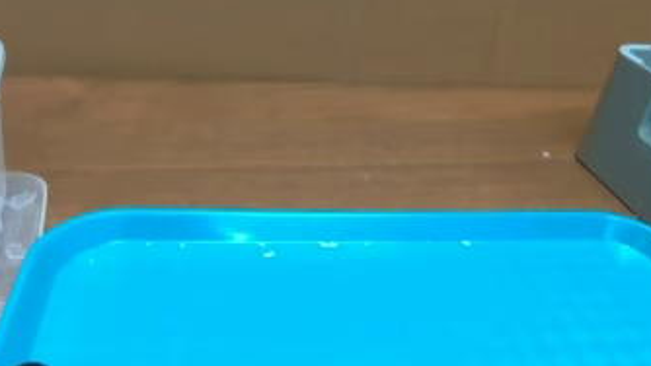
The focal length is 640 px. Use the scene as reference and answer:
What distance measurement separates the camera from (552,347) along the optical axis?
0.343 m

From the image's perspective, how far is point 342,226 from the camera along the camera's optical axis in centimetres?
40.7

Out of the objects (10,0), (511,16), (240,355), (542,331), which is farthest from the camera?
(511,16)

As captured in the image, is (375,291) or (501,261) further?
(501,261)

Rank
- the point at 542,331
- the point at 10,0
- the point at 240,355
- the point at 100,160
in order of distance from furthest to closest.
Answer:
1. the point at 10,0
2. the point at 100,160
3. the point at 542,331
4. the point at 240,355

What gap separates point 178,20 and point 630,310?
43.9 centimetres

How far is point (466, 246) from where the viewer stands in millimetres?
416

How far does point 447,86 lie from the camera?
2.161 feet

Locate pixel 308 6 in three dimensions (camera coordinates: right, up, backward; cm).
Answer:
(-1.5, 16.5, -59.3)

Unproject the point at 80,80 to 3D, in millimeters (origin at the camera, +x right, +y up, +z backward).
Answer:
(-217, 91, -578)

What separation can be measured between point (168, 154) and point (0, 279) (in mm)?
169

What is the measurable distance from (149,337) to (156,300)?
0.086 feet

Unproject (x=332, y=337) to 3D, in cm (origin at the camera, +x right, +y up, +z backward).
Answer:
(0.4, -8.2, -33.7)

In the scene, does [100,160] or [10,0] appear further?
[10,0]

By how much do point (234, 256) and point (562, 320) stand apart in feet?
0.647

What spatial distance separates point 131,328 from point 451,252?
199 millimetres

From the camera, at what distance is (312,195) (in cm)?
45.6

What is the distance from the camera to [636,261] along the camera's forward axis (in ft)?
1.379

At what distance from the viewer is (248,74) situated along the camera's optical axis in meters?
0.618

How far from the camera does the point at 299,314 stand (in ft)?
1.143

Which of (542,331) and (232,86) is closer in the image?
(542,331)

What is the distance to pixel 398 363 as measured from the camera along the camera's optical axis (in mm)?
326

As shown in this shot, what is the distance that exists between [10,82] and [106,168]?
0.170m
